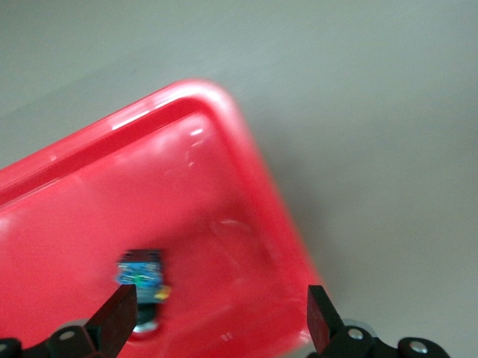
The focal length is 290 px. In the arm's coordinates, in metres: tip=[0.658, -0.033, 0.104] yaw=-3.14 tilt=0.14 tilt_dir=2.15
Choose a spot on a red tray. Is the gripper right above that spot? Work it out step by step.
Red tray: pixel (224, 186)
Going straight down, the gripper lands at: (221, 222)
Gap right in the picture: about 0.004 m
Gap up in the picture: about 0.034 m
Picture right, in the arm's axes = (cos(yaw), sin(yaw)) = (cos(-3.14), sin(-3.14)) = (-1.000, -0.002)
Picture up, in the arm's axes = (-sin(yaw), cos(yaw)) = (0.002, -1.000)
Move = gap right * picture right + gap up * picture up = 0.004 * (-1.000, -0.002) + 0.034 * (0.002, -1.000) = (-0.004, -0.034) m
Goal = tip + move = (0.658, -0.033) + (-0.004, -0.034) = (0.654, -0.067) m
Length of the move = sqrt((-0.004)^2 + (-0.034)^2) = 0.034 m
Lined up (within 0.02 m)? 0.034 >= 0.02, so no
